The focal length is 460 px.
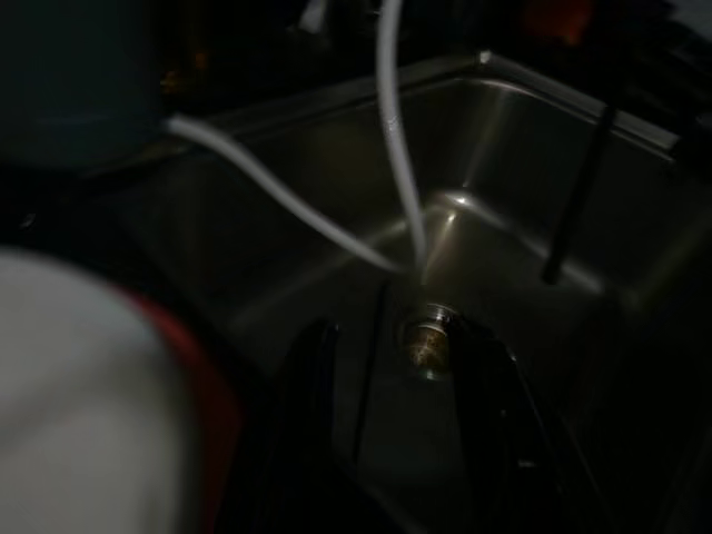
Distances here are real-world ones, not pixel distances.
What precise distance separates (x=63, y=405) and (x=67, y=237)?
0.119 metres

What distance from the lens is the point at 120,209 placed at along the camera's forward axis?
28.4 cm

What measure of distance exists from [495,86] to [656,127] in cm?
18.6

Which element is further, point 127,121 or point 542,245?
point 542,245

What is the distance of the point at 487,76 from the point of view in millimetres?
571

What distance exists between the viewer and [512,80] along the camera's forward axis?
57.1cm

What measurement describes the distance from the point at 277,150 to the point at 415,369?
0.860ft

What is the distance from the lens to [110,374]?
0.478 ft

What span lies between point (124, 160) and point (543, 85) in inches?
19.26

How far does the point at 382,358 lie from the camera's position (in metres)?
0.479

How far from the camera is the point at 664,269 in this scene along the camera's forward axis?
0.524m

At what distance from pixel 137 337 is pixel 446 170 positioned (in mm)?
526

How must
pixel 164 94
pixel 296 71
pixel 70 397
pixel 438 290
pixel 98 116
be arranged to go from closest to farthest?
pixel 70 397 < pixel 98 116 < pixel 164 94 < pixel 296 71 < pixel 438 290

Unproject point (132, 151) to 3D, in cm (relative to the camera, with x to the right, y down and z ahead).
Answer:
(-14.2, -6.9, 27.8)

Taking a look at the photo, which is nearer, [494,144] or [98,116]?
[98,116]

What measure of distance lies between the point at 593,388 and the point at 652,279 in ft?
0.554

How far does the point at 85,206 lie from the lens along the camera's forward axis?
247mm

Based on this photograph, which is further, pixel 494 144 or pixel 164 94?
pixel 494 144

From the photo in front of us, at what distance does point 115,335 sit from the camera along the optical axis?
0.491 ft

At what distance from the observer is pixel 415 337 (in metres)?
0.506

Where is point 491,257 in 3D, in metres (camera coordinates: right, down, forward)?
(0.173, -0.008, 0.602)

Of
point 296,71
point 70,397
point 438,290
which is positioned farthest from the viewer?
point 438,290

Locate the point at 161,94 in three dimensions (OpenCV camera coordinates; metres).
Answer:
(-0.128, -0.109, 0.289)
